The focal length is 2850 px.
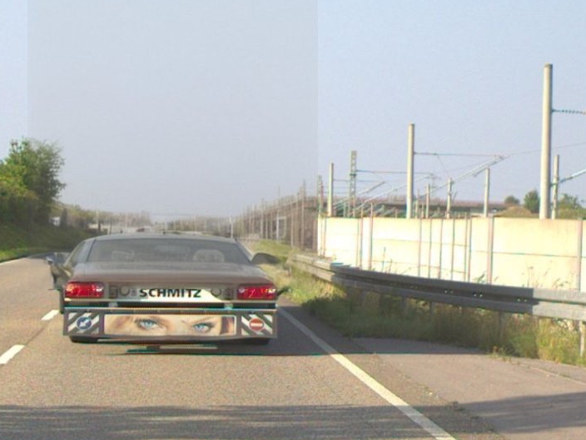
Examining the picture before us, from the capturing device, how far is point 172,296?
36.6 m

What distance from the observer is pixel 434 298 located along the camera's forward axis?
40.5 metres

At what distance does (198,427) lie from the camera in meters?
19.2

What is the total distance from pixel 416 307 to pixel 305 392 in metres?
13.9

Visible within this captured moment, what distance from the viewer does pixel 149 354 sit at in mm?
28573

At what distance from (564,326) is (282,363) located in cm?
539

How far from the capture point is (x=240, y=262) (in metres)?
32.2

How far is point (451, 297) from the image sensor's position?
38.2m

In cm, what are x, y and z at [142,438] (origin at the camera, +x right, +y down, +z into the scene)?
(-97, 140, 1841)

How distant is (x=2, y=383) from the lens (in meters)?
24.0

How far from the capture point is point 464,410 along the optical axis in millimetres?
21349

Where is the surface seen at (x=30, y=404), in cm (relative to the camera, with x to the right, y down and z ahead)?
(-198, 138, 2146)

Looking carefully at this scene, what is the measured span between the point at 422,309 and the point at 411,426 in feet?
56.7

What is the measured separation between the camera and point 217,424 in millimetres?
19627

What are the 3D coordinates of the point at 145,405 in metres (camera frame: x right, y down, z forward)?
(-1.12, 1.39, 21.58)
